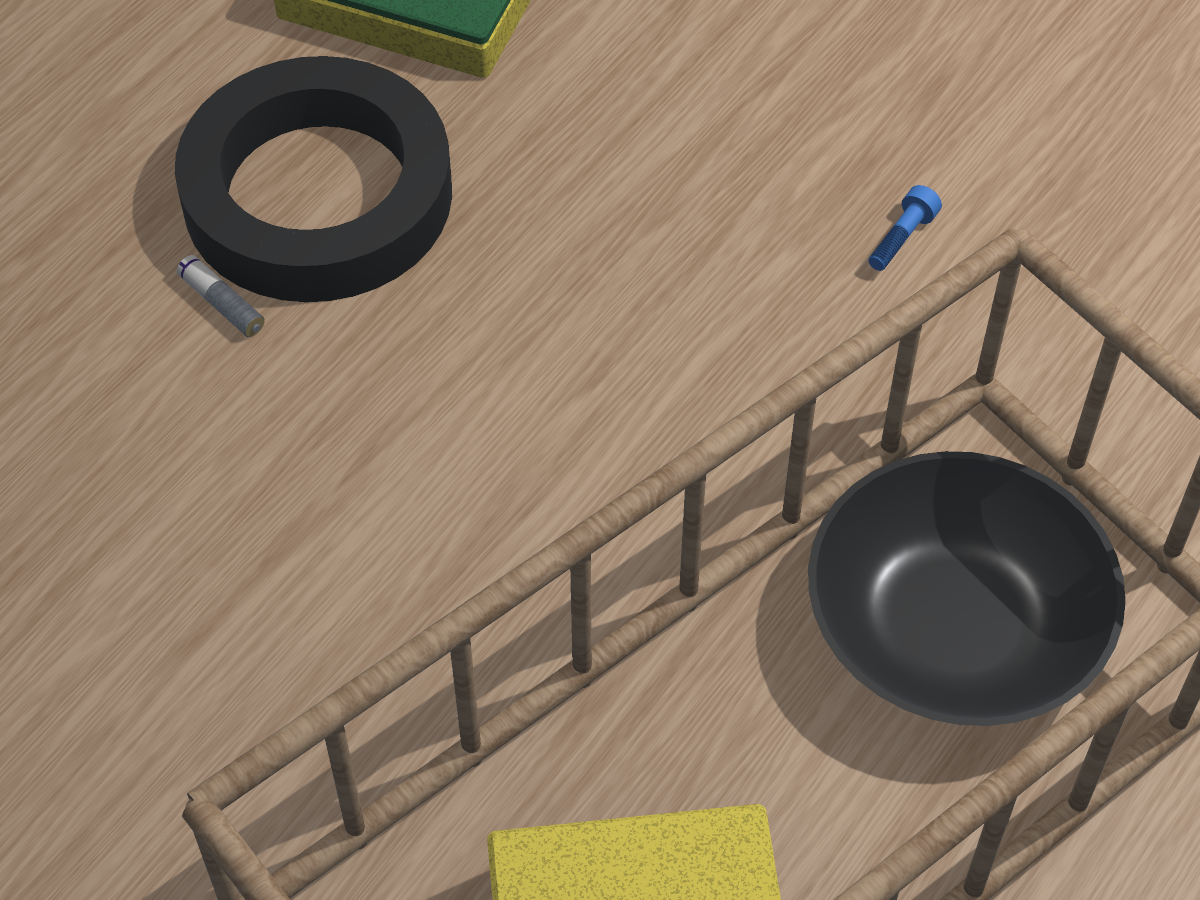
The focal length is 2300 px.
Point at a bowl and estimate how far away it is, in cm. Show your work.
Position in the image: (966, 588)
Endpoints: (815, 538), (1117, 638)
Size in the image = sqrt((1117 - 815)**2 + (638 - 538)**2) = 318 px
Physical size ~ 11.4 cm
Distance from the camera = focal length * physical size / size in the image = 2300 * 11.4 / 318 = 82.5 cm
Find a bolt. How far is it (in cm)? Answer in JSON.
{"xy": [914, 213], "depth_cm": 95.1}
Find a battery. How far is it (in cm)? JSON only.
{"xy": [220, 296], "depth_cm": 92.9}
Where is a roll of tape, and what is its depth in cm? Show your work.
Position in the image: (328, 250)
Endpoints: (178, 190), (450, 167)
Size in the image = sqrt((450 - 178)**2 + (190 - 167)**2) = 273 px
Physical size ~ 11.2 cm
Distance from the camera = focal length * physical size / size in the image = 2300 * 11.2 / 273 = 94.4 cm
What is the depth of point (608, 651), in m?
0.838
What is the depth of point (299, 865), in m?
0.792
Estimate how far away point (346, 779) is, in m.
0.761
